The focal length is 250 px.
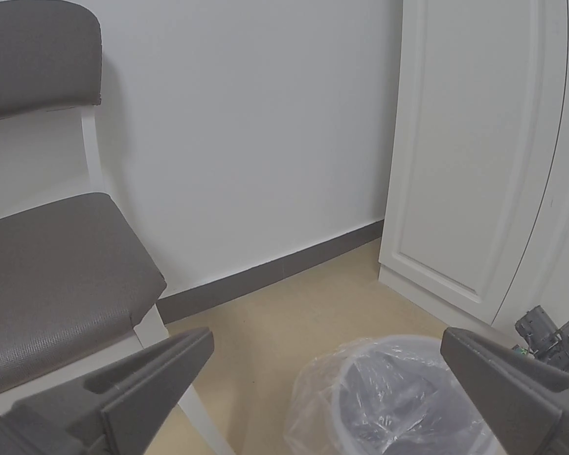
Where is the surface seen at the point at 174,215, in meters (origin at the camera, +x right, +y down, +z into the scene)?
(-0.275, -0.027, 0.617)

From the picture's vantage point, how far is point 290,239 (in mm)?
843

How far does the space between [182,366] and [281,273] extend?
0.796 meters

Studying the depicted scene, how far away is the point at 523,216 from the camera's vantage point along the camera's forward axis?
1.248ft

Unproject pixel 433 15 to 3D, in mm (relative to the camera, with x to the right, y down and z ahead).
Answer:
(334, -500, 408)

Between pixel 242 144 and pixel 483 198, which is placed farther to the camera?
pixel 242 144

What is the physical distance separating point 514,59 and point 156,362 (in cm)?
64.6

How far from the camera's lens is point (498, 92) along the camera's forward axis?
0.354m

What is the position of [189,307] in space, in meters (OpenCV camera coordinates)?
(-0.283, 0.235, 0.726)

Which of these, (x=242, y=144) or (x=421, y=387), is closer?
(x=421, y=387)

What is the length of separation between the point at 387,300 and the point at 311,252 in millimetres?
315

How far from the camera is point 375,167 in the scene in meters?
0.934

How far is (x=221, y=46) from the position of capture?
50.6cm

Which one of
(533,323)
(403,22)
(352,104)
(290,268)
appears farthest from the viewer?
(290,268)

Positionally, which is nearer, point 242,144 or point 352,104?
point 242,144

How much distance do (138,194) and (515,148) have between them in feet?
2.700

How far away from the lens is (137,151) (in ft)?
1.694

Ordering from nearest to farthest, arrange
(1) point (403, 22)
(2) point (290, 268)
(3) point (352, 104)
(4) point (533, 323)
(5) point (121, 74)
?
(4) point (533, 323) → (5) point (121, 74) → (1) point (403, 22) → (3) point (352, 104) → (2) point (290, 268)

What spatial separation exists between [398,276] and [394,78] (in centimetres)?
73.6

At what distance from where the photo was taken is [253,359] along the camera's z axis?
60.2 cm

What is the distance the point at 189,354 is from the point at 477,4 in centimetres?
70.8

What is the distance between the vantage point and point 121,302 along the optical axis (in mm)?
174

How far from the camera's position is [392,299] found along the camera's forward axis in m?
0.760
